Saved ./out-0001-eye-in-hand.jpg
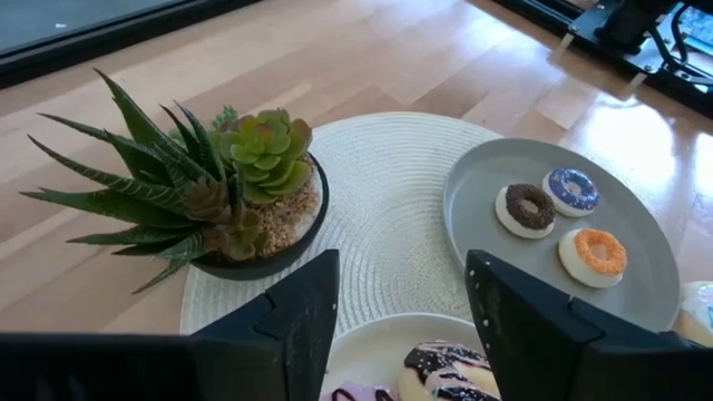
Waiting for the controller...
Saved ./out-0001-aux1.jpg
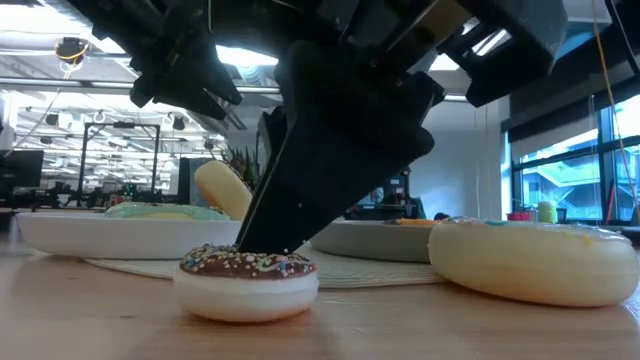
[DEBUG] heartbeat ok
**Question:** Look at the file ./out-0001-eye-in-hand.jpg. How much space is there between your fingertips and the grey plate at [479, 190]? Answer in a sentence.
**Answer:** The Euclidean distance from the gripper fingertips to the grey plate at [479, 190] is 24.0cm.

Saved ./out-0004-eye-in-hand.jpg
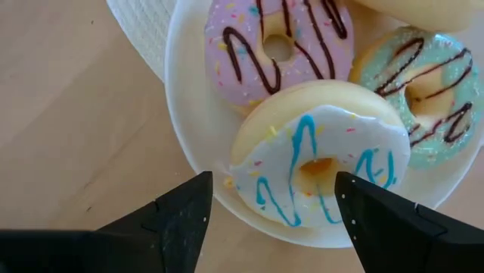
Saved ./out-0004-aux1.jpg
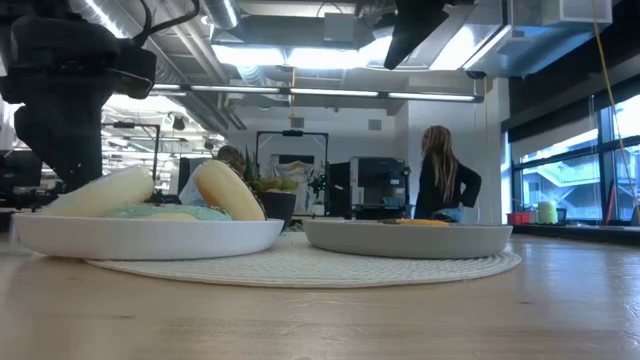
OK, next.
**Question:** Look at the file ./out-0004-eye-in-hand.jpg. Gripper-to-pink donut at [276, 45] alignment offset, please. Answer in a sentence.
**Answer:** Getting the TCP in line with the pink donut at [276, 45] takes 0.8cm to the right and 5.8cm up.

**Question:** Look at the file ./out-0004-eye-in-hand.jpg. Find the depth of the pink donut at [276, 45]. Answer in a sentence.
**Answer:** Looking through the camera, the pink donut at [276, 45] is about 13.8cm away.

